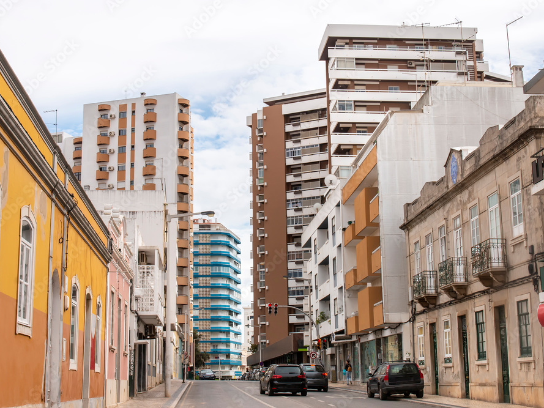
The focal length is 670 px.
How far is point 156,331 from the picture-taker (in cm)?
4741

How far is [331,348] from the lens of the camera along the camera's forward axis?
54808mm

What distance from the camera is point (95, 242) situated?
19.1m

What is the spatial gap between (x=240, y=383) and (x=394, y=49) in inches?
1538

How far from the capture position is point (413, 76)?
232ft

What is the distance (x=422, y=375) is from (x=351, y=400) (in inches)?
135

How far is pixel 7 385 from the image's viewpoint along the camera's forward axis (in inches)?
399

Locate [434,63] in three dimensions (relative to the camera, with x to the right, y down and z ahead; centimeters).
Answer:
(1729, -1501, 7150)

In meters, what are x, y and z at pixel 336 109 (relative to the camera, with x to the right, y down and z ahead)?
(6.70, -9.82, 70.03)

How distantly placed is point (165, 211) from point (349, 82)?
31.6m

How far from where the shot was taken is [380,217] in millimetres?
35854

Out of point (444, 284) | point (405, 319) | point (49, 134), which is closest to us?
point (49, 134)

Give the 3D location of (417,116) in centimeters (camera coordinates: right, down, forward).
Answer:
(795, -480, 3676)

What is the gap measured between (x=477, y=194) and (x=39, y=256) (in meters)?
17.1

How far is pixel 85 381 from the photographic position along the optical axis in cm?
1795

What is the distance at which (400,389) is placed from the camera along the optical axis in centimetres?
2565

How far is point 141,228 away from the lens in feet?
152

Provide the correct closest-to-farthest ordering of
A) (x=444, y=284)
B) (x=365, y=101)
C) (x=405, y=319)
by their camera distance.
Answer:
1. (x=444, y=284)
2. (x=405, y=319)
3. (x=365, y=101)

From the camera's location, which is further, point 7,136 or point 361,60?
point 361,60

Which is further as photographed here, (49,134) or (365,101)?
(365,101)

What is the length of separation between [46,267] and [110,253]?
8565 millimetres

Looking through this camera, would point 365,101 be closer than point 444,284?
No

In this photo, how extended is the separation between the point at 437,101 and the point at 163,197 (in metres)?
20.7
